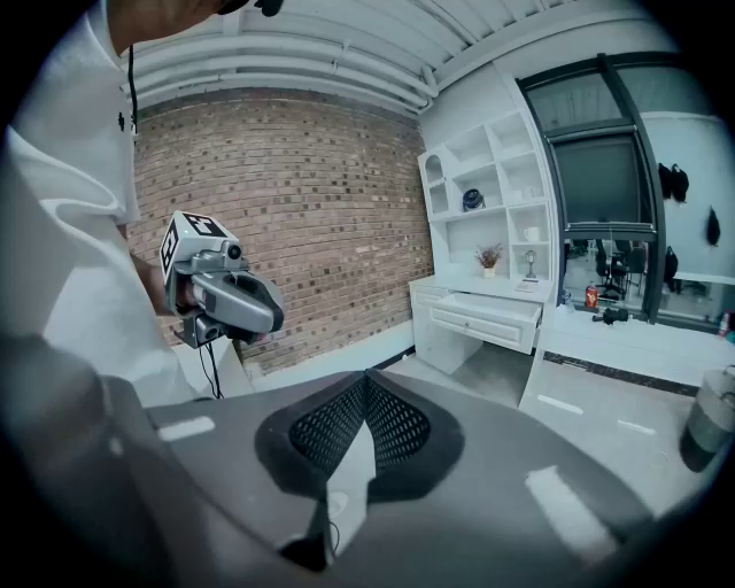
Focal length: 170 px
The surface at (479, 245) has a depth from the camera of 1.4 metres.
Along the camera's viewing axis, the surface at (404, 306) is 1.7 metres out.
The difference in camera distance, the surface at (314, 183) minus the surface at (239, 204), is 0.2 metres.
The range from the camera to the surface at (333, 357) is 1.3 metres.
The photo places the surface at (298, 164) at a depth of 1.0 metres.
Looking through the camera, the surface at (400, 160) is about 1.5 metres away.
